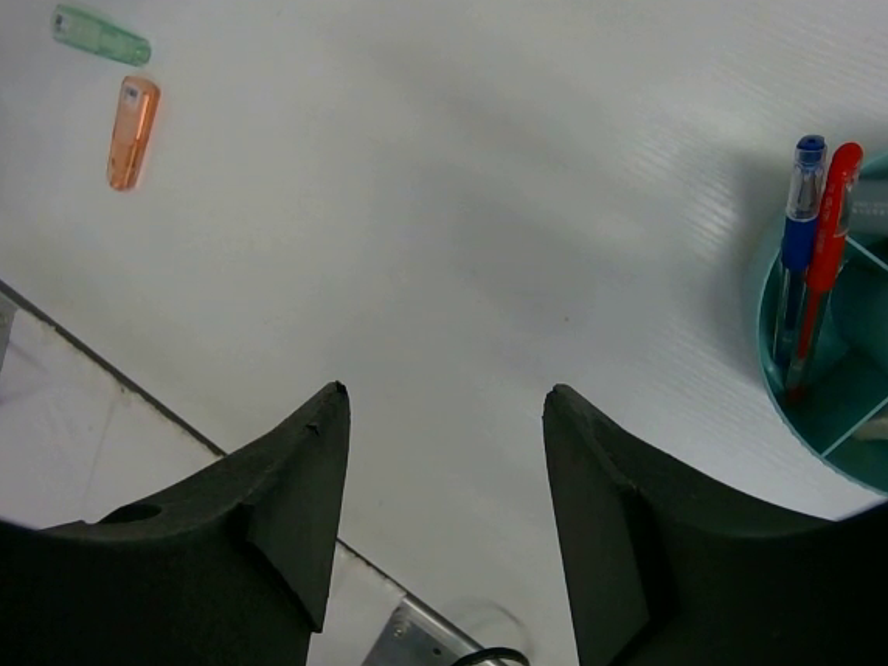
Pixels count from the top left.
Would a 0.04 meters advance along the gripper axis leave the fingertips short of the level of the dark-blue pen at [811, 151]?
yep
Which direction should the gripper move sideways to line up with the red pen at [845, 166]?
right
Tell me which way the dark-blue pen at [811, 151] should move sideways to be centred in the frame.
left
